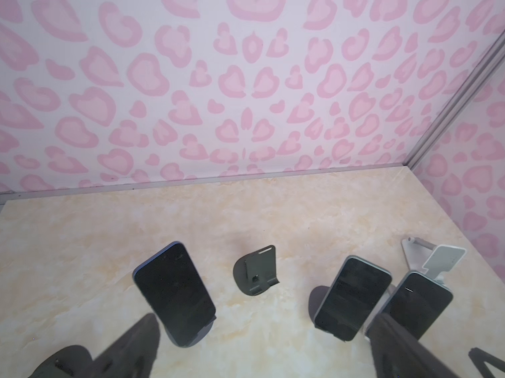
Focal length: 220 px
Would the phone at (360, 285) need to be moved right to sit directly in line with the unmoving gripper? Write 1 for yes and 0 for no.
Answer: 0
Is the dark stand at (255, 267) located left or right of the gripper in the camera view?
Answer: left
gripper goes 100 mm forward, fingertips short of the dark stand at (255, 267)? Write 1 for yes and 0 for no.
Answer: 1
